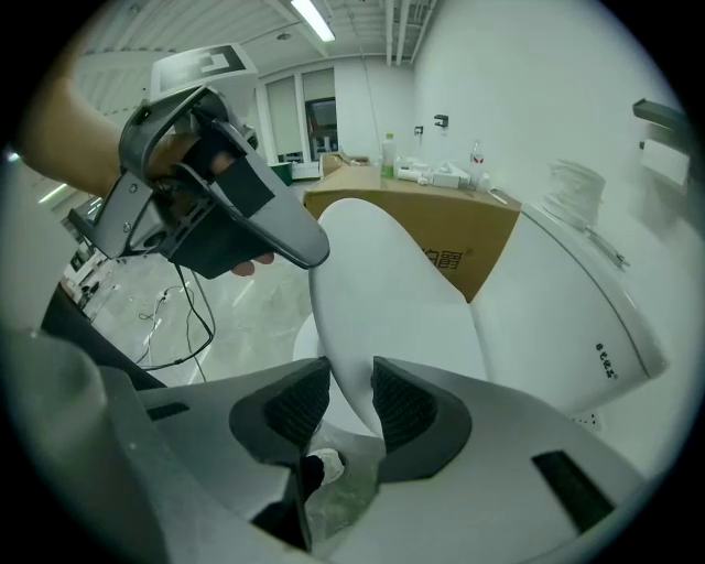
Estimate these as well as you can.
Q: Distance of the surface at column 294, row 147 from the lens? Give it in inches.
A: ~128.3 inches
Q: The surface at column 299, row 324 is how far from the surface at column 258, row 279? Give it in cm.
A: ~55.6 centimeters
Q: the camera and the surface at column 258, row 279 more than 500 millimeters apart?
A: yes
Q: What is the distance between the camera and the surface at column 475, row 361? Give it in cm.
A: ~26.9 centimeters
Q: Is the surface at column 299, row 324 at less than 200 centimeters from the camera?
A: yes
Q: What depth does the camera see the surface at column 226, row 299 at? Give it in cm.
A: ~99.2 centimeters
